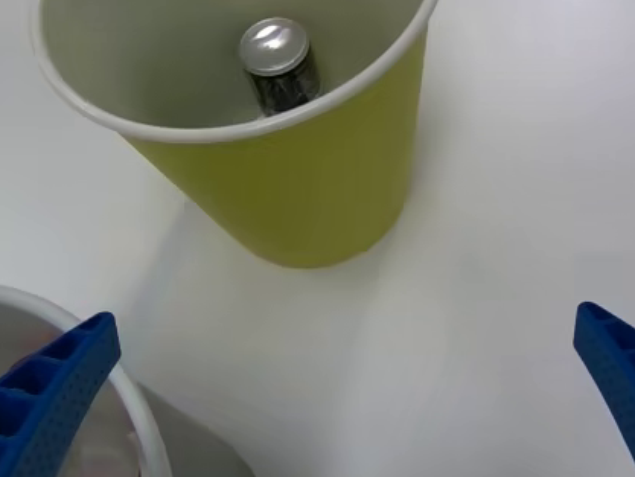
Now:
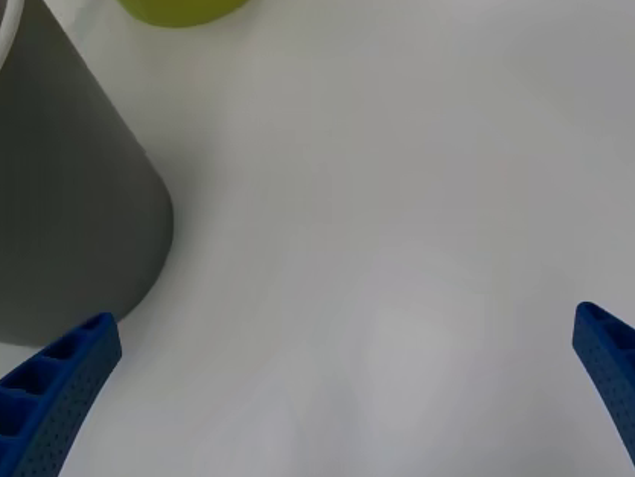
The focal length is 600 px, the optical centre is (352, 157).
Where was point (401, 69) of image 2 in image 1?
[562, 381]
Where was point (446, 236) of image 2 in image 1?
out of view
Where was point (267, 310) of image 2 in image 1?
out of view
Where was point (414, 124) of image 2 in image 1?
[578, 469]
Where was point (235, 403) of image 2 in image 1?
out of view
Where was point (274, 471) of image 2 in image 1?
out of view
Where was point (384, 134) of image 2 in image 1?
out of view
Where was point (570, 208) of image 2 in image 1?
out of view
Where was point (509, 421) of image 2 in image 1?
out of view
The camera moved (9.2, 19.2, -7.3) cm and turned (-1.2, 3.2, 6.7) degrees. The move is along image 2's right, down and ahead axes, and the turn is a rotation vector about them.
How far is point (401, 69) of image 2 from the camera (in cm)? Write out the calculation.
In image 1: (562, 381)
Lens distortion: small
With the camera's turn undone = (562, 381) rotated by (1.2, -3.2, -6.7) degrees = (547, 339)
Shift in y = 339 − 69 = 270 px
Pixels from centre = 339 − 157 = 182 px
Depth = (focal length × move down − pixels from centre × move ahead) ÷ shift = (600 × 19.2 − 182 × (-7.3)) ÷ 270 = (11520 − (-1328.6)) ÷ 270 = 12848.6 ÷ 270 = 47.6 cm
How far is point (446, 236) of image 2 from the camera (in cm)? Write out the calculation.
In image 1: out of view, so can't triangulate
Estimated depth ≈ 40.5 cm
